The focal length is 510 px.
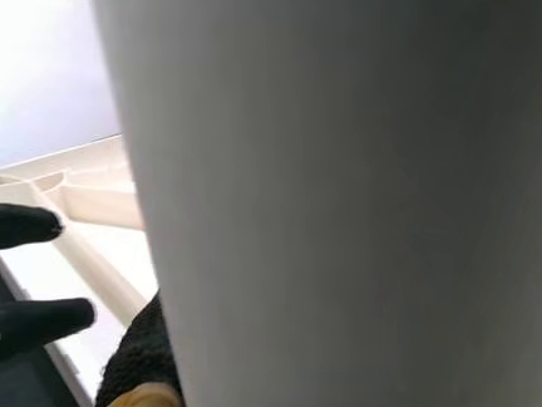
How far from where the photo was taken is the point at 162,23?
0.05 meters

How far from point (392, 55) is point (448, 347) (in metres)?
0.03

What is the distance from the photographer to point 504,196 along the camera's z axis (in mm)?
49

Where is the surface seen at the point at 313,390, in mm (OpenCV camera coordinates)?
(5, 23, 62)

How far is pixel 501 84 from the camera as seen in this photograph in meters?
0.05

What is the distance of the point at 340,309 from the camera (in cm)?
5.6

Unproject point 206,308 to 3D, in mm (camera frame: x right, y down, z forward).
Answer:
(-8, 13, 63)

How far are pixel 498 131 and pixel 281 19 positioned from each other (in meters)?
0.02

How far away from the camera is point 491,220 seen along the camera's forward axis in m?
0.05

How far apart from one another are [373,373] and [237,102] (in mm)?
35

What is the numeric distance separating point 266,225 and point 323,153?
10 mm

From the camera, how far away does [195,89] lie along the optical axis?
5.2 centimetres

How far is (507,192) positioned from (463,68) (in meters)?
0.01

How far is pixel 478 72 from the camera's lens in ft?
0.15

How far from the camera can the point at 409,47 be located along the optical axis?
0.05 m

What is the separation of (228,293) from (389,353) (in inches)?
0.78

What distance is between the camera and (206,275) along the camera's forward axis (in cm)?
6.1

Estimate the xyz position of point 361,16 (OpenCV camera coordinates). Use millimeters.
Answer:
(8, -17, 46)
